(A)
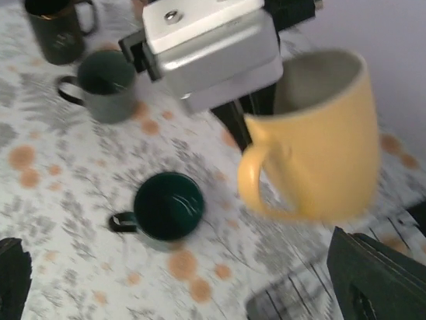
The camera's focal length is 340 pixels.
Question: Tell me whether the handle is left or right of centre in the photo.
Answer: Left

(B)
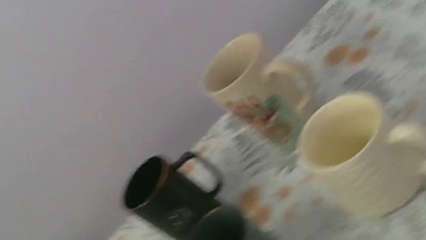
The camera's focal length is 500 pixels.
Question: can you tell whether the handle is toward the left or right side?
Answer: Right

